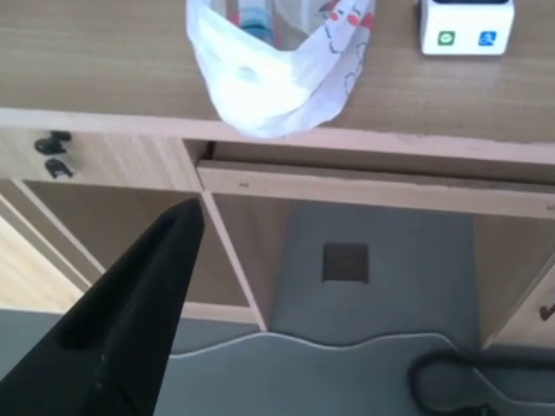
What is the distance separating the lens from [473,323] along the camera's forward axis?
106.4 centimetres

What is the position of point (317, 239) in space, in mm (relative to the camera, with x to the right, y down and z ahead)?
(108, 85, 1246)

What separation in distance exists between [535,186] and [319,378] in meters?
0.68

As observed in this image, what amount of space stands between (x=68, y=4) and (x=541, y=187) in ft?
2.09

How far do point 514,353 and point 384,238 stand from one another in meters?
0.42

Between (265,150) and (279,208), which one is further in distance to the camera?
(279,208)

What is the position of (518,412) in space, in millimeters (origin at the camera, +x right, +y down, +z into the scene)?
(513, 437, 941)

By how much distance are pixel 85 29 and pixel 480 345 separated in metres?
0.97

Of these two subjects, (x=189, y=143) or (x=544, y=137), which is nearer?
(x=544, y=137)

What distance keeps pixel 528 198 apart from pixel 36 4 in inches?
26.32

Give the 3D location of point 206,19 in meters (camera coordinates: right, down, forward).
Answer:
(-0.058, -0.156, 0.412)

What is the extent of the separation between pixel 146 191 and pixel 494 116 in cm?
79.0

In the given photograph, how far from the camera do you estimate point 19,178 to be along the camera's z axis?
2.366 feet

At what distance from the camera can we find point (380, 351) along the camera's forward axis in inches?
41.59

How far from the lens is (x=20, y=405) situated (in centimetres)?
7.6

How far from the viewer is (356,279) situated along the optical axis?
3.826 ft

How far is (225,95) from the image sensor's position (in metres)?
0.43

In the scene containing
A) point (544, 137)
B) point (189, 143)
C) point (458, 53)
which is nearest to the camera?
point (544, 137)

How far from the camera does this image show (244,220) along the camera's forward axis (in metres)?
0.85

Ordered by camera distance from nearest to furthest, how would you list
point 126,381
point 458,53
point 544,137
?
point 126,381, point 544,137, point 458,53

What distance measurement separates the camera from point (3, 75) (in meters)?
0.58

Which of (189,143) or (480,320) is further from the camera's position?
(480,320)

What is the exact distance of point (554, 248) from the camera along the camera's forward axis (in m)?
0.66
